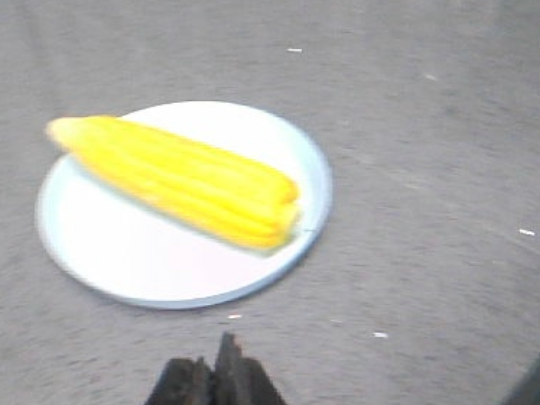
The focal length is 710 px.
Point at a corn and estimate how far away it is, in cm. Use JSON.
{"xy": [233, 197], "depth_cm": 40.3}
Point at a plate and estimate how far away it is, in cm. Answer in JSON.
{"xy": [120, 248], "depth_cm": 43.8}
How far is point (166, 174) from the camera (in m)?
0.425
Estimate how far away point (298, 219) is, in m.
0.432
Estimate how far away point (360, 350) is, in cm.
37.2
